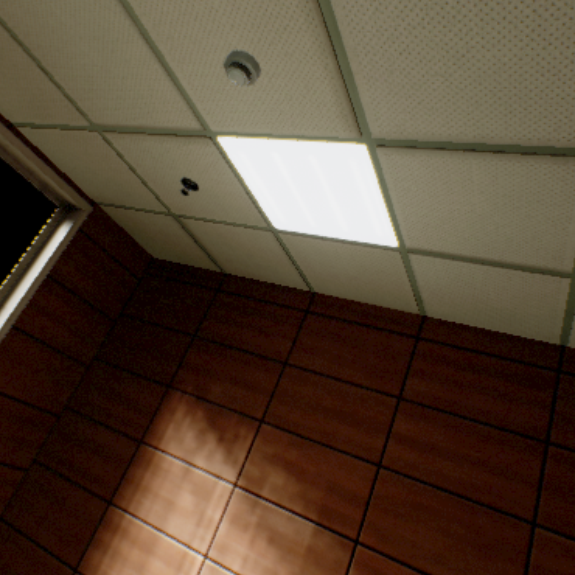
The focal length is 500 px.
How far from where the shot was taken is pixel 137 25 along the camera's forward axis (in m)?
2.33

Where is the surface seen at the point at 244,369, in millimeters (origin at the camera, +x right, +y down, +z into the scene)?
(-367, 685, 4393)

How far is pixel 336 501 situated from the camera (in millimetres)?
3619

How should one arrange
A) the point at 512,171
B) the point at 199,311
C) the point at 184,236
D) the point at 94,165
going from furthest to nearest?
the point at 199,311 > the point at 184,236 > the point at 94,165 > the point at 512,171

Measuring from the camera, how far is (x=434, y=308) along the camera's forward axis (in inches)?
150

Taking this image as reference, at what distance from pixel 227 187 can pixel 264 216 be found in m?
0.37

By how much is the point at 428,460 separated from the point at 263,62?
280cm

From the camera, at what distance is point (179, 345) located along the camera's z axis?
477 cm

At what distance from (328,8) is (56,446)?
443 centimetres

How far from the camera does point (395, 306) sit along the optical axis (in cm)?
407

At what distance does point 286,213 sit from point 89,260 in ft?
7.66

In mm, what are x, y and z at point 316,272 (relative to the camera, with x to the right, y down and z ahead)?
(239, -139, 4084)

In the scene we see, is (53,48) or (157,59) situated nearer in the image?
(157,59)

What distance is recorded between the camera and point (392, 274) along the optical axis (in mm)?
3579

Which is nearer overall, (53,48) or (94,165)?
(53,48)

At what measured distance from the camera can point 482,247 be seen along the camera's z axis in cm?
284

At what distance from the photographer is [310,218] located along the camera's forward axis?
3.32 metres

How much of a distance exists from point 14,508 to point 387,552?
128 inches

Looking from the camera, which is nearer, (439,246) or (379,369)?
(439,246)

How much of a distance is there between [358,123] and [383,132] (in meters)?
0.13

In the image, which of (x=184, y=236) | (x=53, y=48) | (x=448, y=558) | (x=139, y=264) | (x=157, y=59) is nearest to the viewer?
(x=157, y=59)

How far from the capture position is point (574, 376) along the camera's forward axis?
11.3 feet

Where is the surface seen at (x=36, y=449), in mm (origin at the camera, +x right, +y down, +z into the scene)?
(-2283, 1454, 4724)
